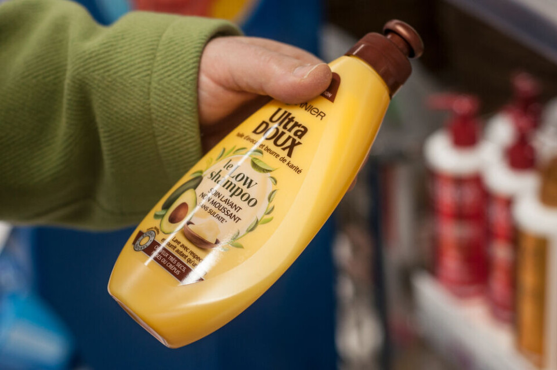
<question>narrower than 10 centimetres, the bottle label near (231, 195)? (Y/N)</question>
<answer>Y.</answer>
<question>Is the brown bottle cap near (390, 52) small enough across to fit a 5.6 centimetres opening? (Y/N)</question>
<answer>Y.</answer>
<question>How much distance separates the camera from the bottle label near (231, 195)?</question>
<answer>Roughly 41.5 centimetres.</answer>
